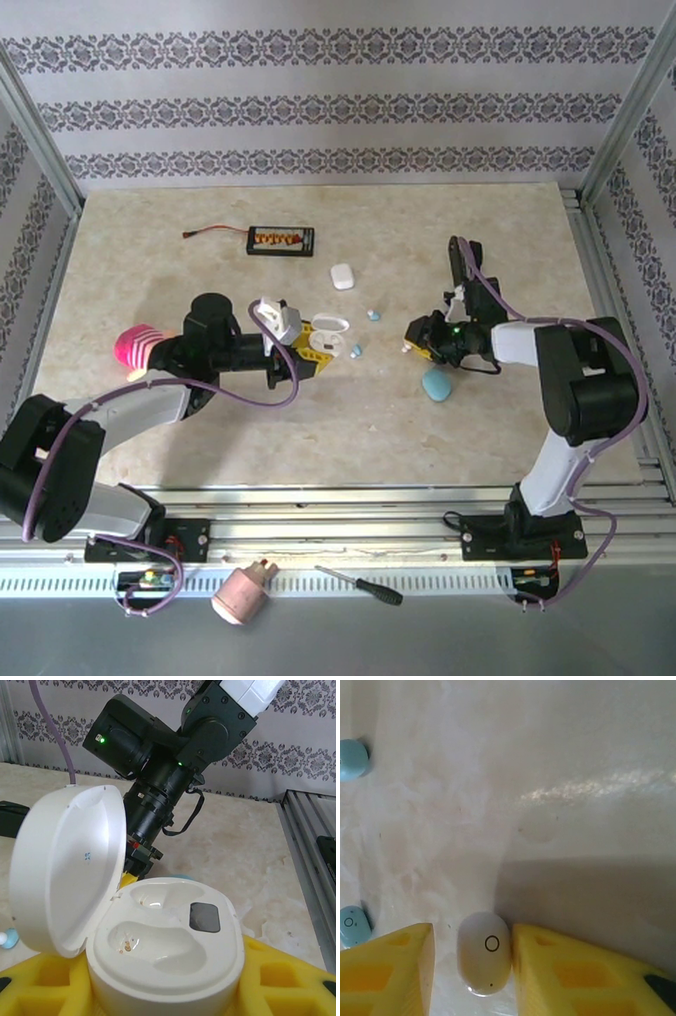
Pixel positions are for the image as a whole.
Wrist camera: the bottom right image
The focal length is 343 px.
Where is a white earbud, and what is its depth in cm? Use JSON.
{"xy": [484, 951], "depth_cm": 8.9}
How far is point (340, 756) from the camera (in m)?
0.13
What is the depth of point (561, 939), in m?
0.08
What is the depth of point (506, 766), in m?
0.09
